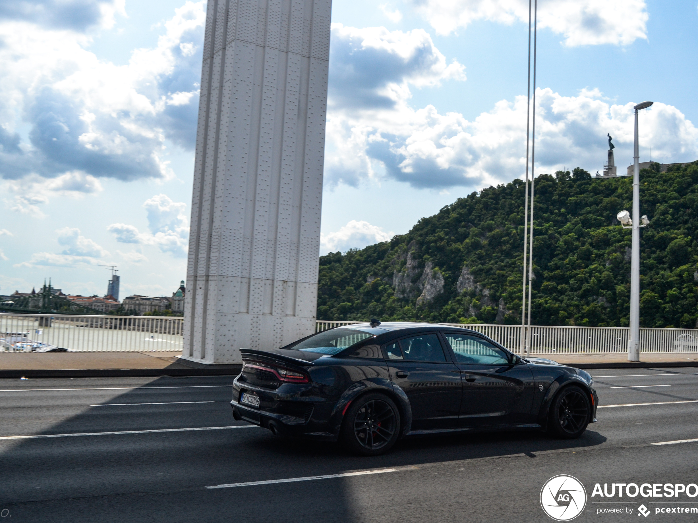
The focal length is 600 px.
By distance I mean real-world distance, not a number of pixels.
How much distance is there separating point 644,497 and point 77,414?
7.31 m

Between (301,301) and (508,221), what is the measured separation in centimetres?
6068

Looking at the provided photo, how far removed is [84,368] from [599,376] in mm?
14033

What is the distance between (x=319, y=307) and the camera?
69.1 m

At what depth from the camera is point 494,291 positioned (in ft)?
218

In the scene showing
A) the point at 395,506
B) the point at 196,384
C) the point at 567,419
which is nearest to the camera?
the point at 395,506

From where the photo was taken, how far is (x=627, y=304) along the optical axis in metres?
52.9

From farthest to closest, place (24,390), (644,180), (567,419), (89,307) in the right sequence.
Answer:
(644,180)
(89,307)
(24,390)
(567,419)

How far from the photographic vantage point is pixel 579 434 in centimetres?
778

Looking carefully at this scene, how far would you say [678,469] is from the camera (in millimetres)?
6236

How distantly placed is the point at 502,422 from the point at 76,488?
468 centimetres

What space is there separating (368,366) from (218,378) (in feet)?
30.0

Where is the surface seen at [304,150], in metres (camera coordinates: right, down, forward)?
(-1.34, -3.30, 17.77)

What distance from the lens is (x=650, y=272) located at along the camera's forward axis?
59.3m

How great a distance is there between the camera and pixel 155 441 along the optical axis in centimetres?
693

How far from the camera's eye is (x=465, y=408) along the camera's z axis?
22.6ft

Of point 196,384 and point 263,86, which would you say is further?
point 263,86

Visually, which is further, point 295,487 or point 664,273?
point 664,273

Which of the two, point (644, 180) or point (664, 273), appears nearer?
point (664, 273)

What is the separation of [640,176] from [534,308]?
32.5 metres

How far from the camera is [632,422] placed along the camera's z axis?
927cm

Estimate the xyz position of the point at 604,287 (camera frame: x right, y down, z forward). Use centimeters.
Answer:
(2402, 241, 5599)

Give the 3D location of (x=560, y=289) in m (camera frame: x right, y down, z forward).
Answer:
(20.08, 2.70, 56.50)
